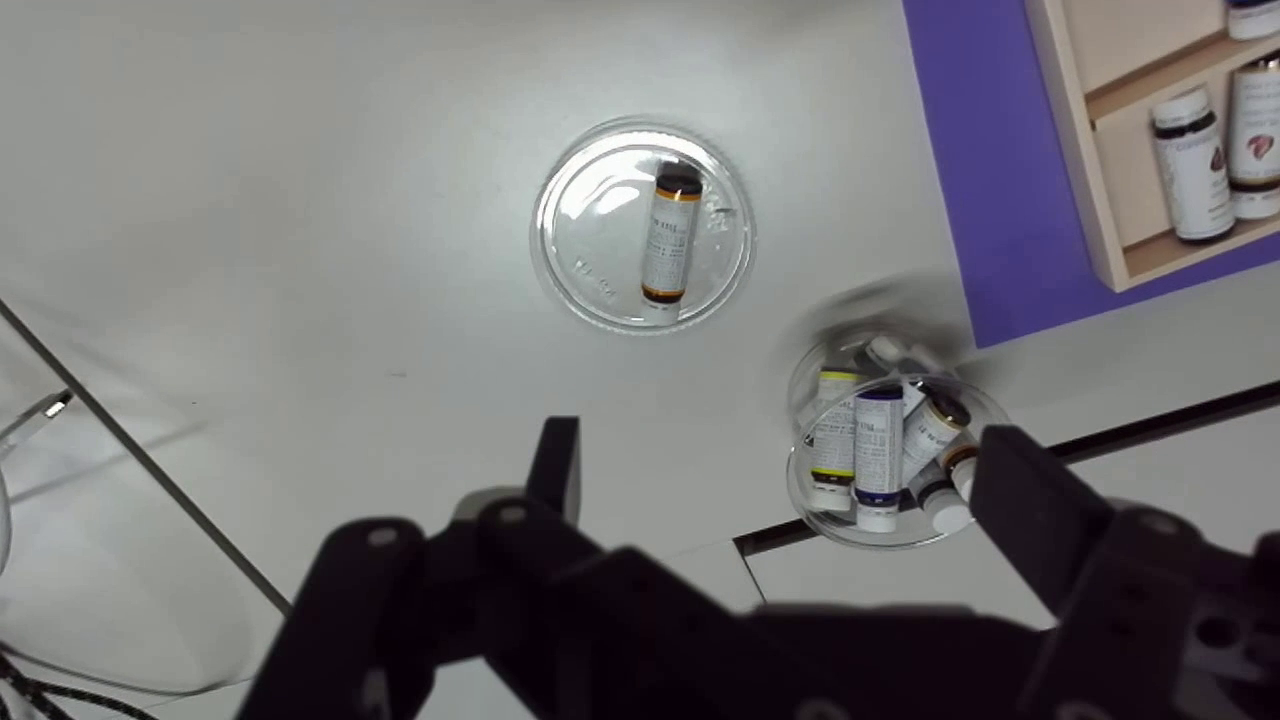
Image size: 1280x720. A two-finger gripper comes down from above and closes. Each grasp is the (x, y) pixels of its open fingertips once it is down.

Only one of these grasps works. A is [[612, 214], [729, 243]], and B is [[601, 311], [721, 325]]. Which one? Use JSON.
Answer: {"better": "A", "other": "slips"}

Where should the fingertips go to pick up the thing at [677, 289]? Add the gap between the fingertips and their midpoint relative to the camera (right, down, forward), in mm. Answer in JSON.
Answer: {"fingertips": [[625, 245], [709, 256]], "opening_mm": 46, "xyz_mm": [13, -61, 400]}

